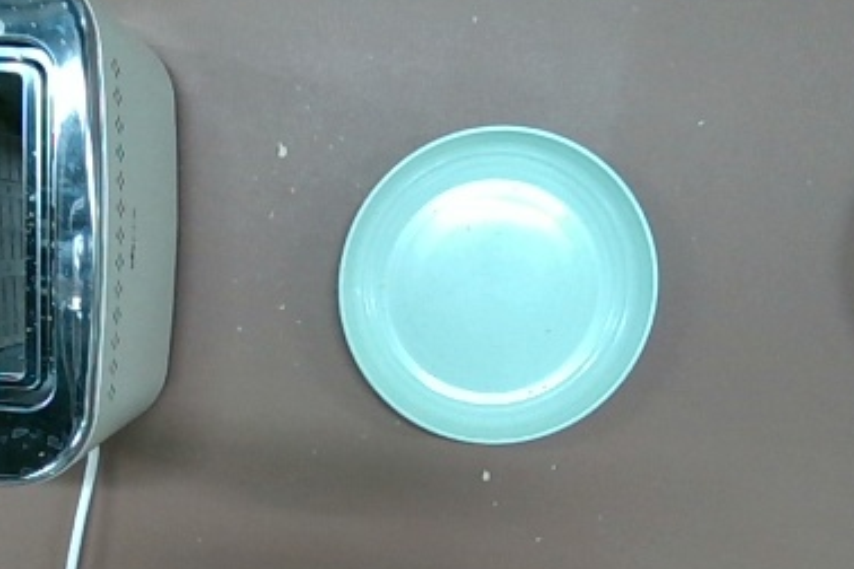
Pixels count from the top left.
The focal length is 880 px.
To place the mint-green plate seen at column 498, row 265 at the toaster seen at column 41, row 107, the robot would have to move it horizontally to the left in the image.
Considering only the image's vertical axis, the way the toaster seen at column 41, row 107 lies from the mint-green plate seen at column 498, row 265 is up.
